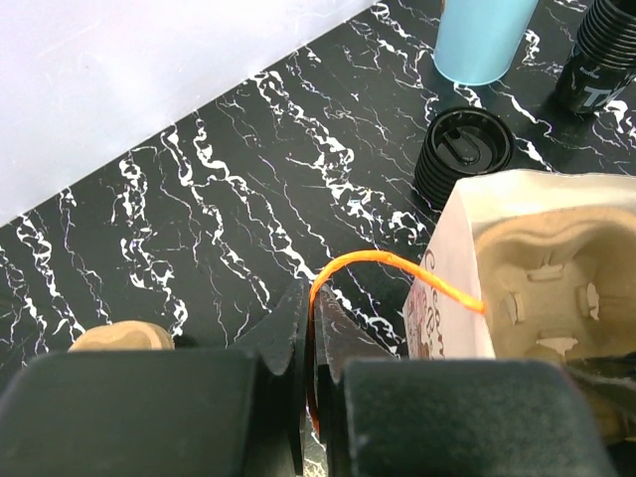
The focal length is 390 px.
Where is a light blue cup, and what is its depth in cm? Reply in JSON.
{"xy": [480, 34], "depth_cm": 45.9}
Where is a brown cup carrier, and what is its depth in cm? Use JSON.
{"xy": [557, 270], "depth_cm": 23.4}
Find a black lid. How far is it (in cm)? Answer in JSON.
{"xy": [469, 143], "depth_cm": 41.7}
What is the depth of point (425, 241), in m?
0.458
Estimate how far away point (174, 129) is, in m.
0.566
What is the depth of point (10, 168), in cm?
48.2
